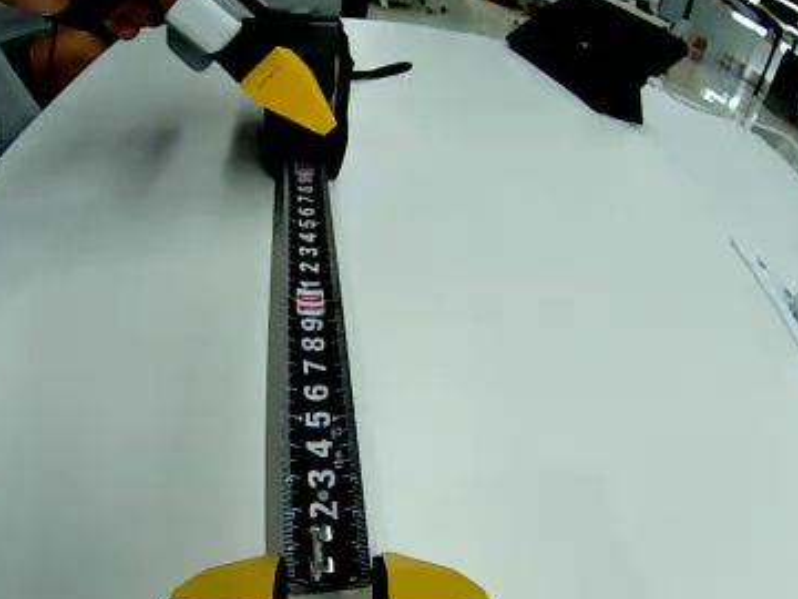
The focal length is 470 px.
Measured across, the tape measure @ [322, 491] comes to 2.5 cm.
